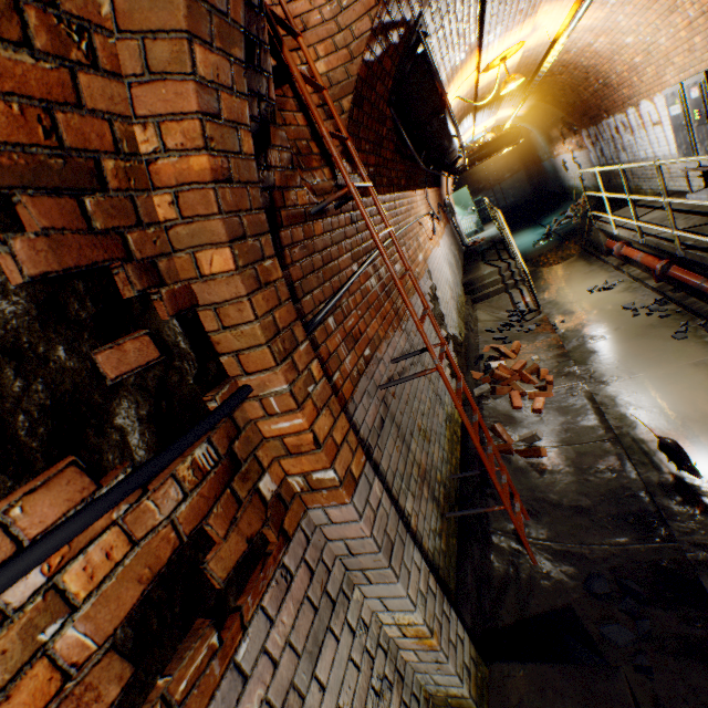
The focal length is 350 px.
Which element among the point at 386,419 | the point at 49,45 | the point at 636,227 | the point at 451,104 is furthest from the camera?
the point at 451,104

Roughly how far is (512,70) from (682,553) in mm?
9060

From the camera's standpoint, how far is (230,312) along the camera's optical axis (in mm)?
1182

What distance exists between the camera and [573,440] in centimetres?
395

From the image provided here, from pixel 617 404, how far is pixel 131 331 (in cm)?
513

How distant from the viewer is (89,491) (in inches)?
30.9

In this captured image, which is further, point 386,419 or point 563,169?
point 563,169

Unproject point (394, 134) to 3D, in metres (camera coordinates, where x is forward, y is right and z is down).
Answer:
(4.13, 0.47, -2.56)

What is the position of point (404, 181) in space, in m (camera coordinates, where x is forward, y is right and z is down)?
(5.21, 0.74, -2.53)

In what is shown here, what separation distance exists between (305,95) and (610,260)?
8782 mm

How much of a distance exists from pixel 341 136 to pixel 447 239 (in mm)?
8411

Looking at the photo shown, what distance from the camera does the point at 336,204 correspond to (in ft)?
8.27

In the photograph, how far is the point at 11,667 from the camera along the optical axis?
652mm

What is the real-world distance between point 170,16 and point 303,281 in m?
1.20

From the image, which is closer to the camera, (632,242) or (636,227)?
(636,227)

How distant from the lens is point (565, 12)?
18.2ft

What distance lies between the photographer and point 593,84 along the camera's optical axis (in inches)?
326

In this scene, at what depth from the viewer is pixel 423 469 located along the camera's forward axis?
2.78 meters

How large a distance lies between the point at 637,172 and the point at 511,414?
26.7 ft

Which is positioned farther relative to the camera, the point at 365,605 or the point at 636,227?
the point at 636,227

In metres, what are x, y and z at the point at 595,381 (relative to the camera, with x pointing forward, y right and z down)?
(4.89, 3.34, 0.37)

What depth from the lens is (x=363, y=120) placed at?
2945 mm

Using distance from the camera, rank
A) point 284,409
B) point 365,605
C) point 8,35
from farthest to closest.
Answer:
point 365,605, point 284,409, point 8,35
